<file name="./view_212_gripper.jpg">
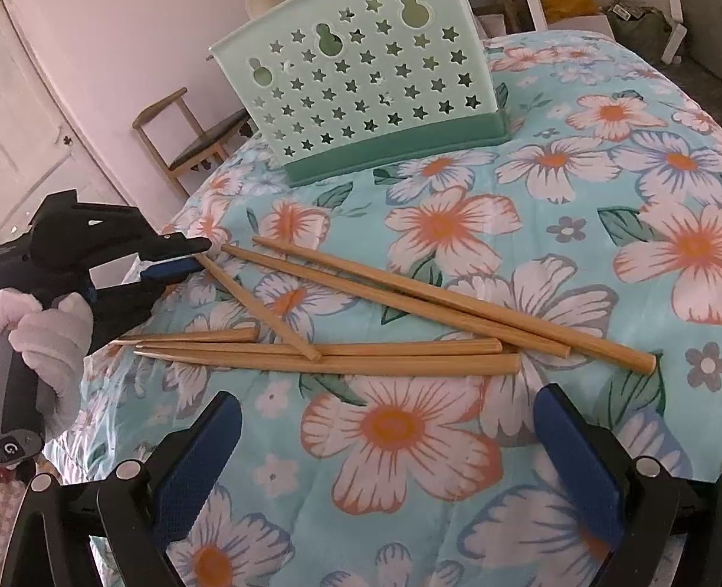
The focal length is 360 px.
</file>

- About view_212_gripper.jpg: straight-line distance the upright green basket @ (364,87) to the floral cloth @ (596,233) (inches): 7
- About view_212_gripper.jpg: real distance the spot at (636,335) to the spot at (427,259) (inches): 4
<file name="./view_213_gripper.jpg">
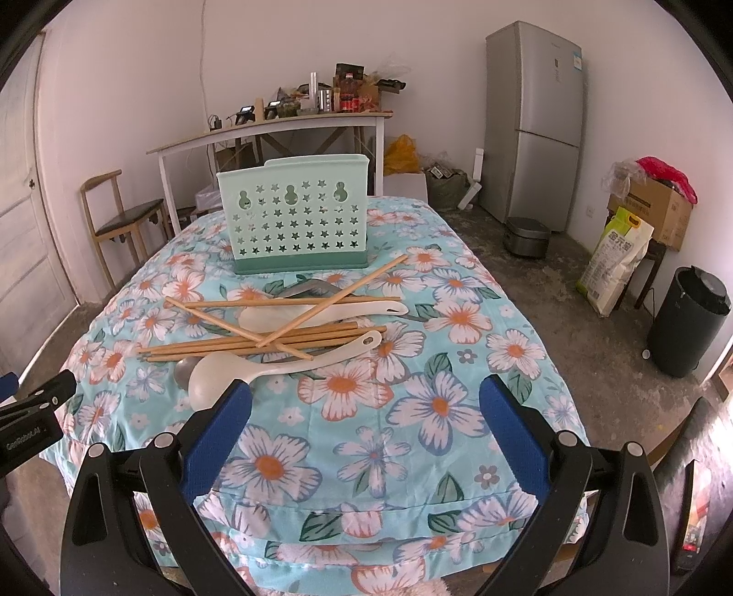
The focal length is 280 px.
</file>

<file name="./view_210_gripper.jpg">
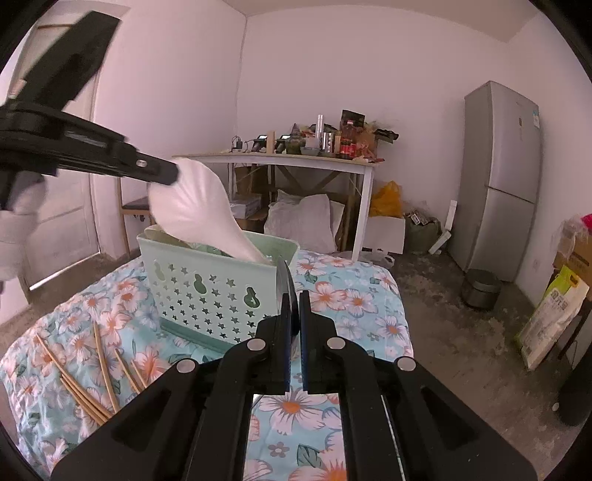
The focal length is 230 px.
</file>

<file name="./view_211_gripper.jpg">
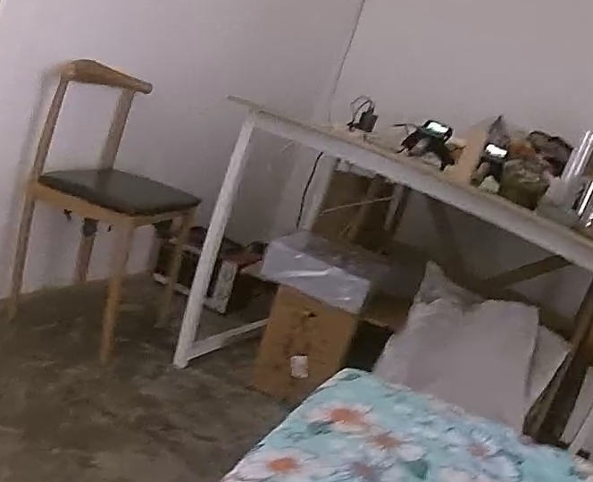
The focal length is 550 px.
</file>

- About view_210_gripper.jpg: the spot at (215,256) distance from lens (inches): 8
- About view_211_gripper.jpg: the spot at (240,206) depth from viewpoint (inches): 94
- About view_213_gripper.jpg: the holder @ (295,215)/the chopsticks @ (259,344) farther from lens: holder
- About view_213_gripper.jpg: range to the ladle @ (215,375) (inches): 7
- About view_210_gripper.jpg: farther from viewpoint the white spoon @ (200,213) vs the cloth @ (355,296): cloth
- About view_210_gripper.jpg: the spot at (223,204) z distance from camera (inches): 7
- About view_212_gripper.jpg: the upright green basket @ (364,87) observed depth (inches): 8
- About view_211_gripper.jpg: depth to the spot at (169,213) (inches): 57
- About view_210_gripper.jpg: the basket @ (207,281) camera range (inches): 9
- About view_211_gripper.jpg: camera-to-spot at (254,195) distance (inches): 97
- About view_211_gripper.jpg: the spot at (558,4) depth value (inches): 84
